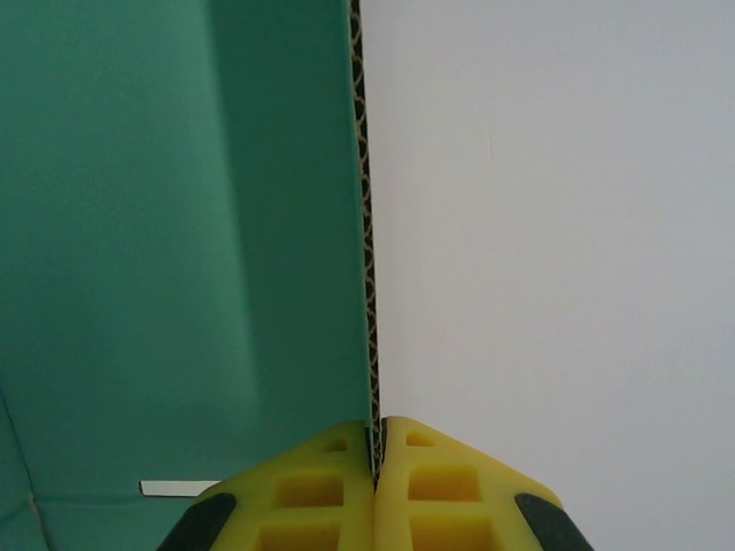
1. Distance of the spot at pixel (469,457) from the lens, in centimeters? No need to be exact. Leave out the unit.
7
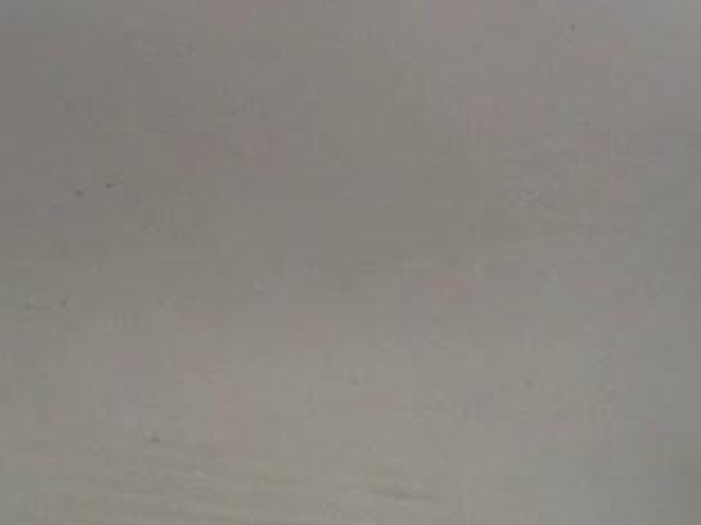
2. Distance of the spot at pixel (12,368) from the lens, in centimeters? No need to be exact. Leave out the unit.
18
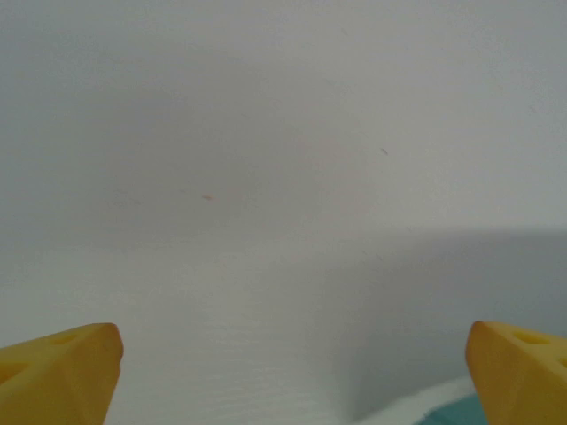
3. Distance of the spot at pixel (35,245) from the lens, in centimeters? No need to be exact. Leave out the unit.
15
